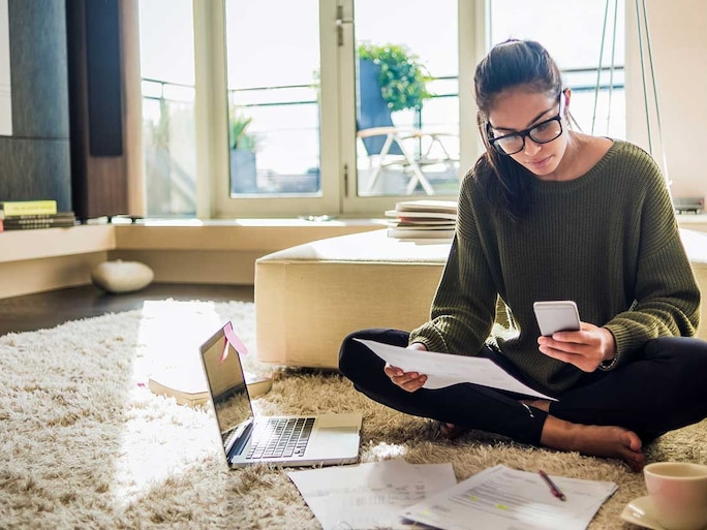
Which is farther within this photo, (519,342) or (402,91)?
(402,91)

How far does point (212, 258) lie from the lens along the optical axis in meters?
5.11

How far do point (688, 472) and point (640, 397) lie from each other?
0.32 m

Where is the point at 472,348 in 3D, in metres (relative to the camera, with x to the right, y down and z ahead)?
(0.25, 0.17, 1.76)

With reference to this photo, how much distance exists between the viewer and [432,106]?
493 centimetres

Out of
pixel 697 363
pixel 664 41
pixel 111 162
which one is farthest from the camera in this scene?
pixel 111 162

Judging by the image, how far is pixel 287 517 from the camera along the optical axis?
142 cm

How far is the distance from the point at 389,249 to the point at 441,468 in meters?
1.05

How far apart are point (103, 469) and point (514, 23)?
3.70 m

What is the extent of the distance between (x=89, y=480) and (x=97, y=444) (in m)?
0.25

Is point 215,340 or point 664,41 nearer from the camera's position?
point 215,340

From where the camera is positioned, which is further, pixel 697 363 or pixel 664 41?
pixel 664 41

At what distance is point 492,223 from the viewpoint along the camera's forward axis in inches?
70.3

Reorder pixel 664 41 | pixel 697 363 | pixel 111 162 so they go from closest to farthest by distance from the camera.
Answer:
pixel 697 363 < pixel 664 41 < pixel 111 162

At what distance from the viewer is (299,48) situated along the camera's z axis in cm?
521

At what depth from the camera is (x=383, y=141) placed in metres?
5.04

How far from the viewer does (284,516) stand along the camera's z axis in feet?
4.68

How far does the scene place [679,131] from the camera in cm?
404

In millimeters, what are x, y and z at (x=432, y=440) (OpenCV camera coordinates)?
(170, 377, 1832)

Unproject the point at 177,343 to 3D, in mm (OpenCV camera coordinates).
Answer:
(-622, 278, 3055)

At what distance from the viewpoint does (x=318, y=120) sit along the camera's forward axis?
5213 mm

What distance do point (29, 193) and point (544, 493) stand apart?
3.89m

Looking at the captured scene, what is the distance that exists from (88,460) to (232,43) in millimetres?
3998
